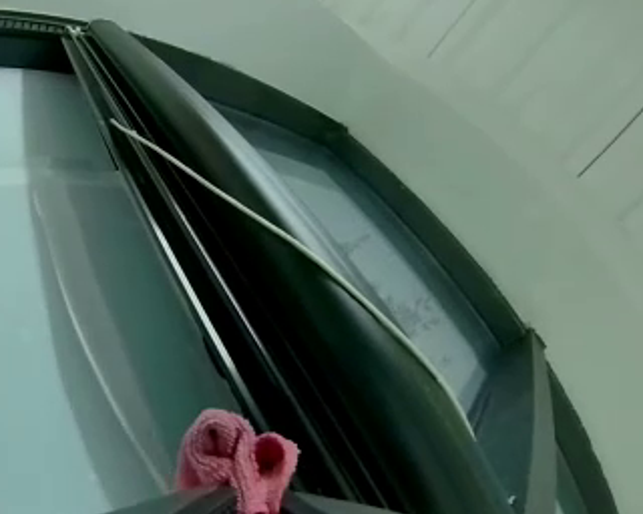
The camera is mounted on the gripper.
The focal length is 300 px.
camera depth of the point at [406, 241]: 901 millimeters
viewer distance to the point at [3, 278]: 137 millimeters
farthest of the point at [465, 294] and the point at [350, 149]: the point at [350, 149]
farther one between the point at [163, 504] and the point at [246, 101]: the point at [246, 101]
